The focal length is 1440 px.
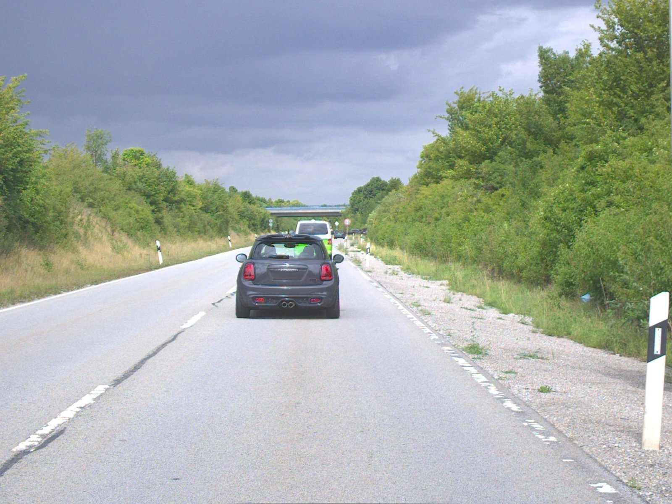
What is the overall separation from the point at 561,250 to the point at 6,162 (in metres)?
20.5

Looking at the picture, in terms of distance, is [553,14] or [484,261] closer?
[553,14]

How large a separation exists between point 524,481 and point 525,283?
28.3 m

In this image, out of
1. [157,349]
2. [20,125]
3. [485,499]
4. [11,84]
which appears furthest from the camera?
[11,84]

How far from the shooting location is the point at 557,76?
5251 centimetres

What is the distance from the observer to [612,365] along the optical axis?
18.1 metres

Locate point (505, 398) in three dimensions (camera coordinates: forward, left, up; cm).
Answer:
(1279, -150, -130)

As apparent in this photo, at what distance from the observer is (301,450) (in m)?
9.74

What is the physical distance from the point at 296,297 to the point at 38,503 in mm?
14913

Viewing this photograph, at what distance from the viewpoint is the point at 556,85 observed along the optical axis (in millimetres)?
53046

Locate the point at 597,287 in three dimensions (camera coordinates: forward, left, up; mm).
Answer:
(28566, -5194, -708)

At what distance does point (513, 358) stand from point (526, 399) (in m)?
4.88

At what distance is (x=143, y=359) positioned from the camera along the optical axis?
53.5ft

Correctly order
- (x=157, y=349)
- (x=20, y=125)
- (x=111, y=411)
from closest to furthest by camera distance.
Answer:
(x=111, y=411) → (x=157, y=349) → (x=20, y=125)

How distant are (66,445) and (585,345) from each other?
44.1 feet

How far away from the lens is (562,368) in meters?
16.1

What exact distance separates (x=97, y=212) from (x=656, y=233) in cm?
5370

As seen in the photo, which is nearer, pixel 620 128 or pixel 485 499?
pixel 485 499

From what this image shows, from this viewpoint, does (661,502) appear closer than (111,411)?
Yes

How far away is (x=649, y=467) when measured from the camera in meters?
9.27

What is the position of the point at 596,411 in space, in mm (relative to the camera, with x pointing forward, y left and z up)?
(12141, -2196, -1336)

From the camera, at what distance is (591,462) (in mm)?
9449

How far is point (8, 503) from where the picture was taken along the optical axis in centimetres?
793
